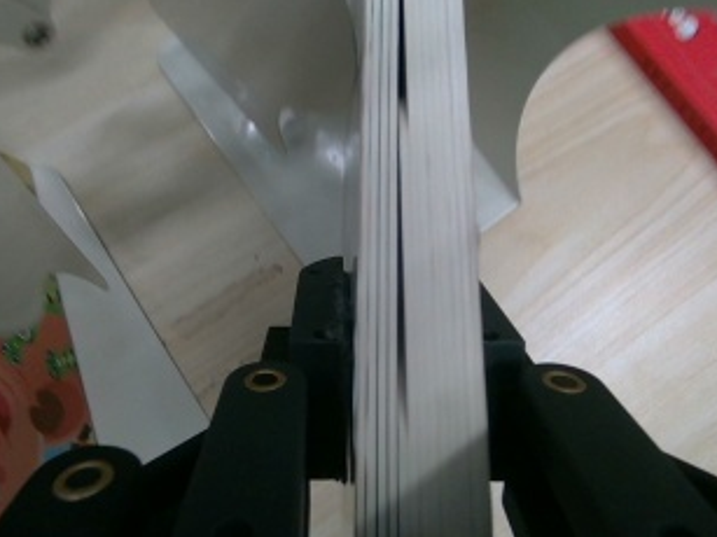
- the spot at pixel <708, 276> depth from viewpoint: 21cm
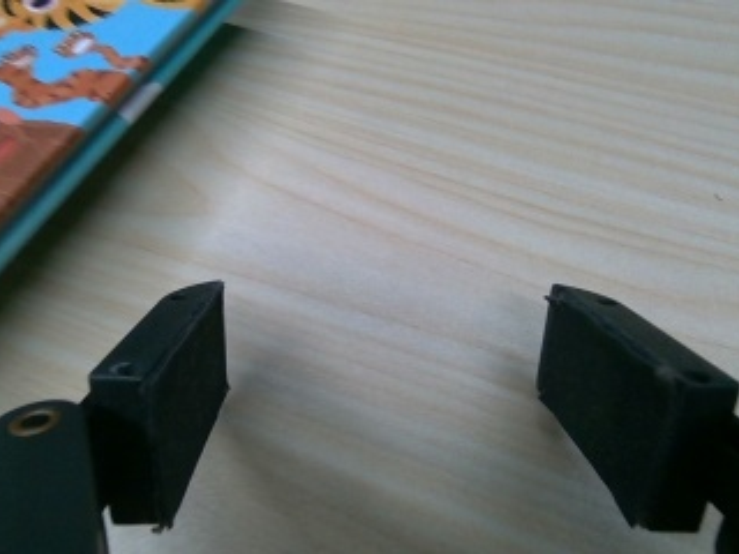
- the spot at pixel <486, 243> depth from viewpoint: 13cm
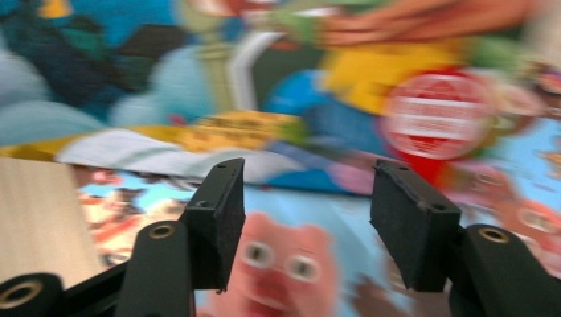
- the spot at pixel <33, 208> depth from viewpoint: 17cm
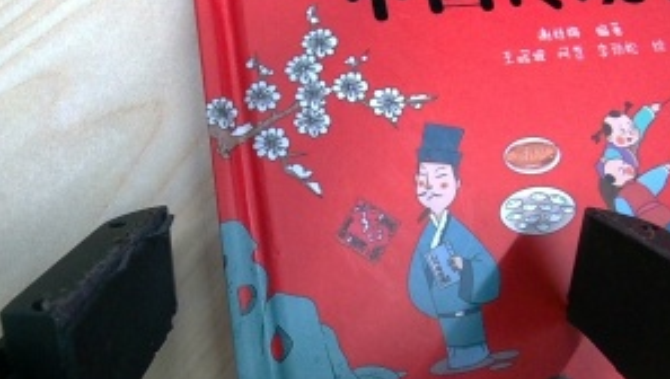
- the spot at pixel <470, 375> depth from viewpoint: 9cm
